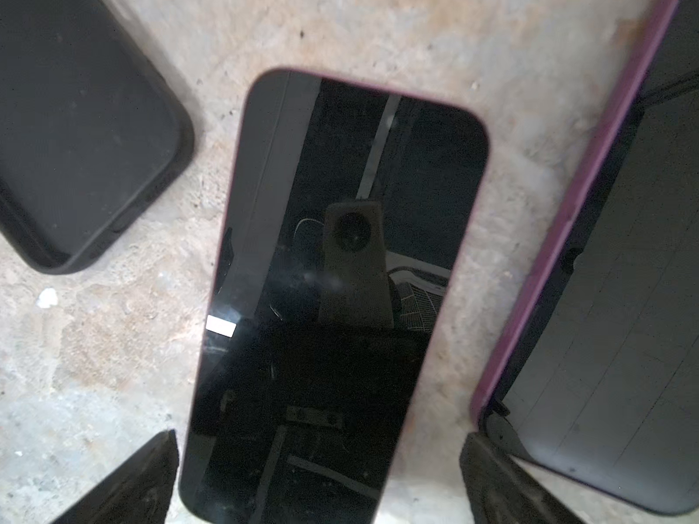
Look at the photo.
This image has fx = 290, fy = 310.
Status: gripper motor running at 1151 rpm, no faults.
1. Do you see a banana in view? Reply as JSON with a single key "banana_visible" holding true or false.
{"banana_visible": false}
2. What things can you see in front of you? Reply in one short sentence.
I can see a phone, a black case-like object, and part of a dark tray-like object with a purple edge, all on a mottled surface.
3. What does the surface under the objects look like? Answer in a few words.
Mottled beige and grey, stone-like
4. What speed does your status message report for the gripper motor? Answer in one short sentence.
The gripper motor is reported to be running at 1151 rpm.
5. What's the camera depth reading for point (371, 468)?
around 0.100 m
